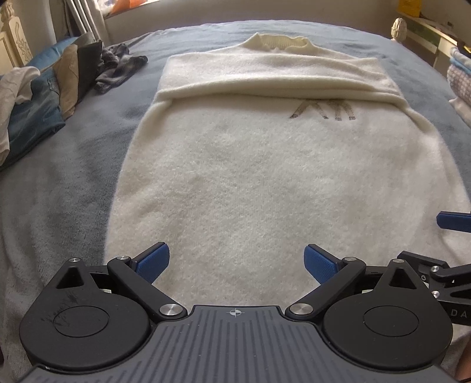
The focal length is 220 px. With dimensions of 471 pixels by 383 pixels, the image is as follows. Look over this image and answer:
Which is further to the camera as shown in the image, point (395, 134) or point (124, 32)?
point (124, 32)

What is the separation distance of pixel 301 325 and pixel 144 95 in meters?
0.401

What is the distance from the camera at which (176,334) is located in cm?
5.1

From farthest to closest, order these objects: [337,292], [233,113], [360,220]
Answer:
1. [233,113]
2. [360,220]
3. [337,292]

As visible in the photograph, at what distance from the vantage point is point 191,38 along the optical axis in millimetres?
553

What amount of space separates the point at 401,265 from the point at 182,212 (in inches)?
6.90

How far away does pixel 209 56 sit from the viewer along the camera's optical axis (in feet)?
1.181

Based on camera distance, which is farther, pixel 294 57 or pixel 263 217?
pixel 294 57

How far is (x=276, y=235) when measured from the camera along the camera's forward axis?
0.595 feet

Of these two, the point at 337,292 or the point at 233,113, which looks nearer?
the point at 337,292

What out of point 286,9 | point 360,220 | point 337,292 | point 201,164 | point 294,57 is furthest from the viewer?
point 286,9

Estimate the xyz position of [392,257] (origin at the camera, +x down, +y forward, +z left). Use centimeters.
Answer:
(5.7, 16.0, -14.1)

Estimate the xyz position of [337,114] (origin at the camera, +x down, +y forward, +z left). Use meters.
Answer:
(-0.109, 0.263, -0.135)

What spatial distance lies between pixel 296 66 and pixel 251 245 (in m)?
0.318

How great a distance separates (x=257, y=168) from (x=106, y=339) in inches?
7.69

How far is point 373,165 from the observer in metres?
0.214

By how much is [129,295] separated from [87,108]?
0.464 metres

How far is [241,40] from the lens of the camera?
495mm

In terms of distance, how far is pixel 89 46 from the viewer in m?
0.391

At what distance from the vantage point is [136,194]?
0.209 meters

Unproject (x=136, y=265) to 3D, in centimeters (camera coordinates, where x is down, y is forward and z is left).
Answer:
(3.4, 9.7, 4.9)

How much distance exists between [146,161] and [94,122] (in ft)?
0.634

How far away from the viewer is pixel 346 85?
27.6cm
